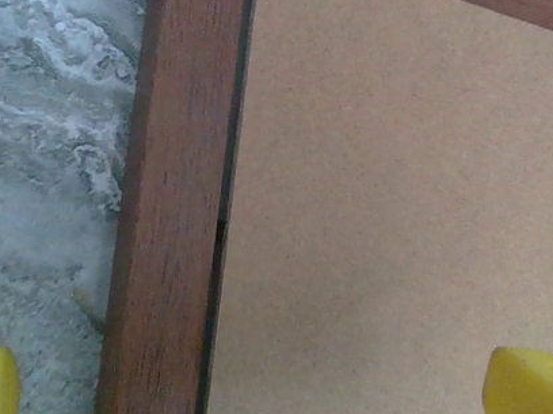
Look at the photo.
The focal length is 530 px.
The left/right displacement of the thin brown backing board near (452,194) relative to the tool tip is 4.6 cm right.
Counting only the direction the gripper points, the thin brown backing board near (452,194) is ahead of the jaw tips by 4.0 cm.
